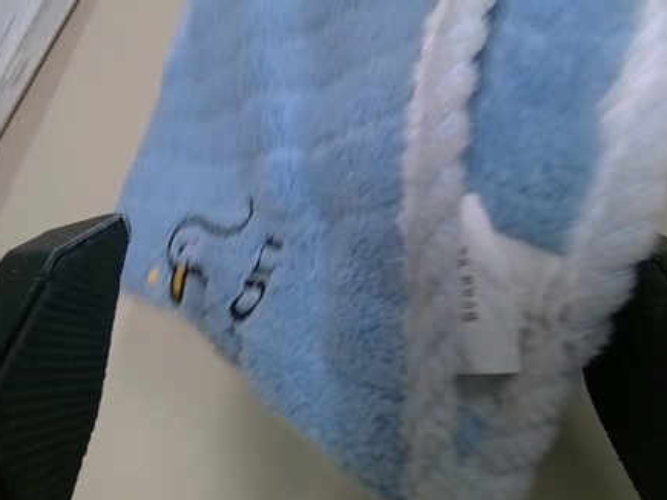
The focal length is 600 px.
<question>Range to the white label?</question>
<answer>7.6 centimetres</answer>
